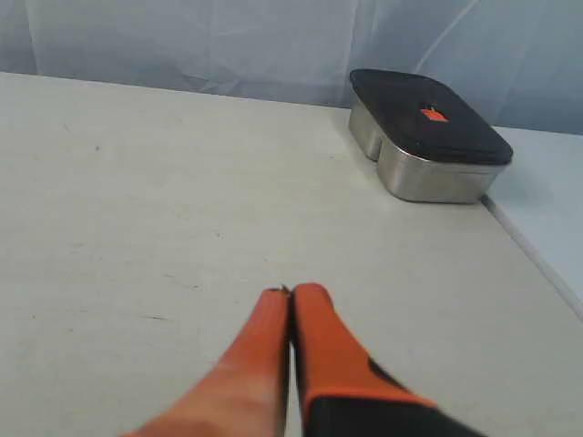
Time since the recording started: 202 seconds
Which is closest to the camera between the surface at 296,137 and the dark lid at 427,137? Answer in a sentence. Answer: In the comparison between the surface at 296,137 and the dark lid at 427,137, the closer to the camera is the dark lid at 427,137.
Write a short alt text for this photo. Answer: An orange gripper points across a pale tabletop toward a metal container in the far corner.
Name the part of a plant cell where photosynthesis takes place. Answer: The chloroplast
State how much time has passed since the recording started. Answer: 202 seconds
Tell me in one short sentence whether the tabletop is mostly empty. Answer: Yes, most of the tabletop is bare.
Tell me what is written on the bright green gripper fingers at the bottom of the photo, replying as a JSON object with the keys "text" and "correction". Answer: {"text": null, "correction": "The gripper fingers are orange, not bright green, and no writing is visible on them."}
